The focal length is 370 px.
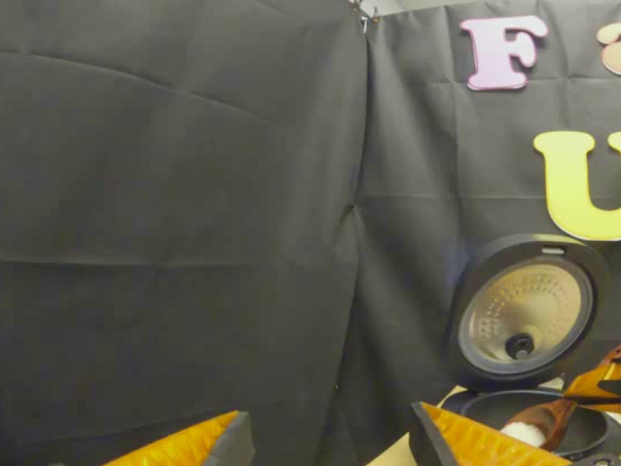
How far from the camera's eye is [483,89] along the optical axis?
0.989 metres

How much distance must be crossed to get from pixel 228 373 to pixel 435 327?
1.895 feet

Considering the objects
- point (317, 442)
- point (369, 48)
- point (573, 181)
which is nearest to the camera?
point (573, 181)

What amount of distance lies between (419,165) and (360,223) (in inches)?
10.91

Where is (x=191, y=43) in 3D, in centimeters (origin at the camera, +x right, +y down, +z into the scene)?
(-29.3, -51.1, 72.9)

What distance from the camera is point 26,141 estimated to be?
0.480 metres

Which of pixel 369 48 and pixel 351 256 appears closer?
pixel 351 256

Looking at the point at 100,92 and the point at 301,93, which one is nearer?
the point at 100,92

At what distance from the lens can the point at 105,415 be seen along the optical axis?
1.836 feet

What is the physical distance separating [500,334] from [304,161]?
2.375 feet

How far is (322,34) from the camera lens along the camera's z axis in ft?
3.630

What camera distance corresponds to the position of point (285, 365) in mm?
896

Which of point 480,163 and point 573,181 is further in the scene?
point 480,163

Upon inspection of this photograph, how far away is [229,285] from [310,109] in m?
0.628

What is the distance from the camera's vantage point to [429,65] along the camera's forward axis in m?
1.119

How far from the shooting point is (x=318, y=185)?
40.47 inches

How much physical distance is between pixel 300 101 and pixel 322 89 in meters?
0.133

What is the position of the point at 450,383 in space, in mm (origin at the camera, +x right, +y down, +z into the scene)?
(398, 497, 912)

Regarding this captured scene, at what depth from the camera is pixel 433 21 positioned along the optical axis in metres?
1.146

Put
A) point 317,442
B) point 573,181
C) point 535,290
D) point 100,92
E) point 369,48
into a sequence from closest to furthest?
point 535,290 → point 100,92 → point 573,181 → point 317,442 → point 369,48

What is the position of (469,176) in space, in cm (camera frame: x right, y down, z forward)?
(45.8, -18.5, 96.6)

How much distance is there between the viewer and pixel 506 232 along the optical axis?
2.862 feet

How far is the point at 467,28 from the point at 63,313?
1.542 meters
